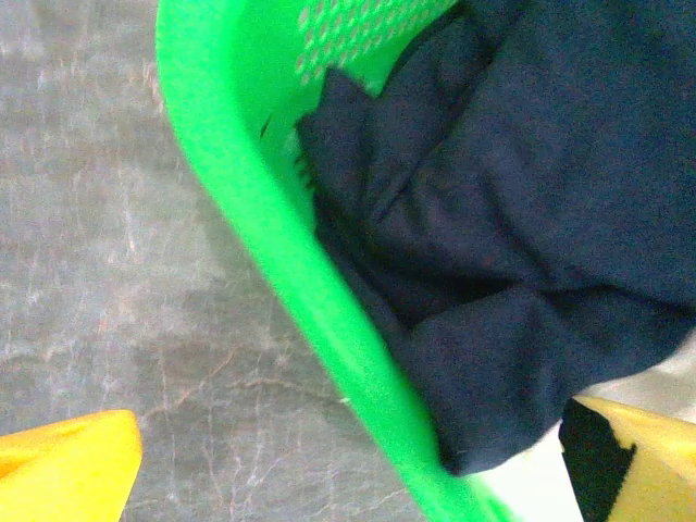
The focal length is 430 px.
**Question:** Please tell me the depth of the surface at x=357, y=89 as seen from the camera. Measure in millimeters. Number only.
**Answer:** 185

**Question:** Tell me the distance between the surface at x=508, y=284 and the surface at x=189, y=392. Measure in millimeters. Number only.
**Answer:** 142

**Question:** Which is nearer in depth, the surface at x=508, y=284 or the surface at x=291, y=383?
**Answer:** surface at x=508, y=284

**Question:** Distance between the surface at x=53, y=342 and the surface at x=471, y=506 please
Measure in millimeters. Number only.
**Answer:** 170

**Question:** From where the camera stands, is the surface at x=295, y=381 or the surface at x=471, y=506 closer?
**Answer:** surface at x=471, y=506

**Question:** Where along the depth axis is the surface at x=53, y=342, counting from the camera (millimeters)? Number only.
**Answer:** 176

